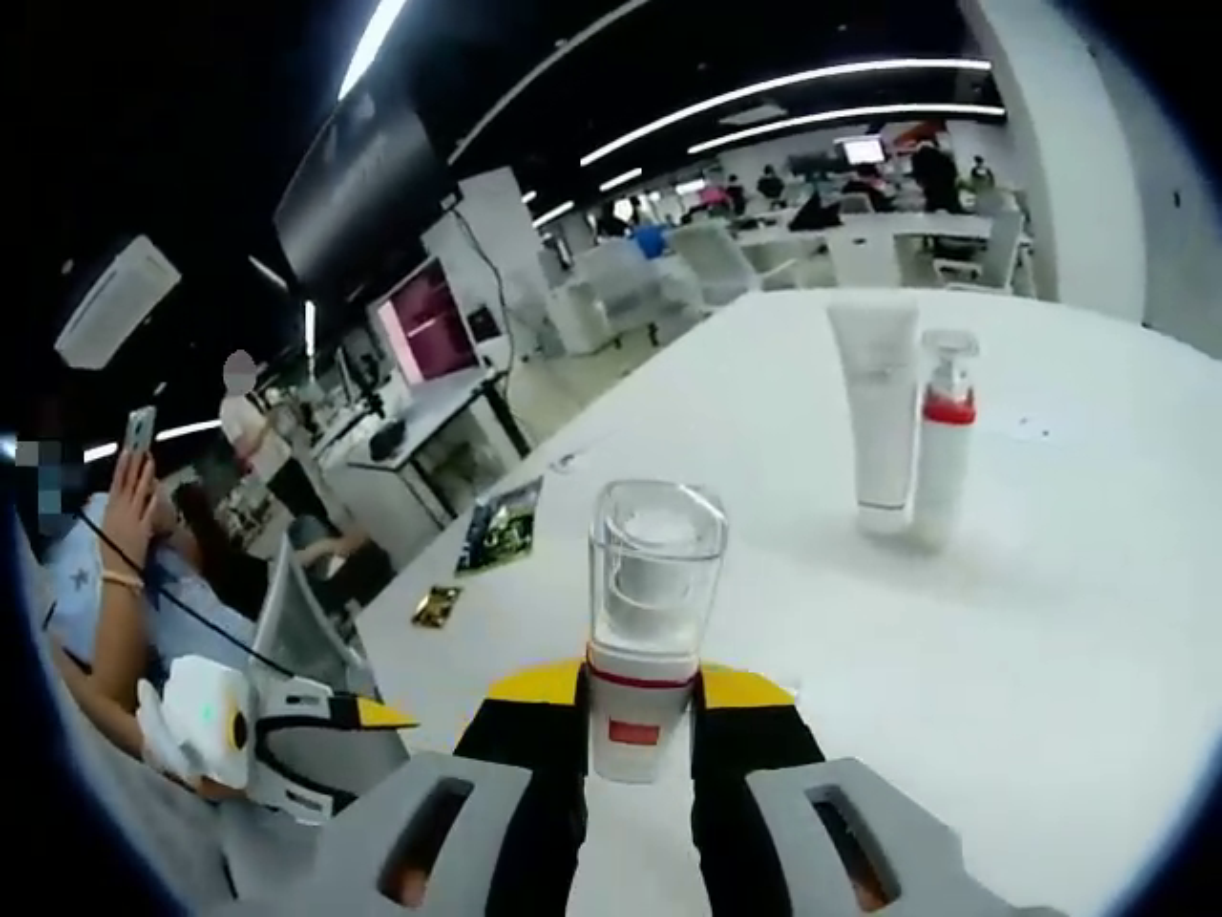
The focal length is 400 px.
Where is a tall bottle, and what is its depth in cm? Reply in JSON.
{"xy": [652, 621], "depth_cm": 8.3}
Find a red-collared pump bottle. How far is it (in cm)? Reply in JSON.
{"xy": [940, 438], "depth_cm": 20.1}
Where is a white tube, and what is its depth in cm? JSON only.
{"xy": [875, 407], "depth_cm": 22.6}
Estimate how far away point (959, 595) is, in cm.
21.6
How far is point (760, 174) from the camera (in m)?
3.917
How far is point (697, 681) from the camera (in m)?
0.093
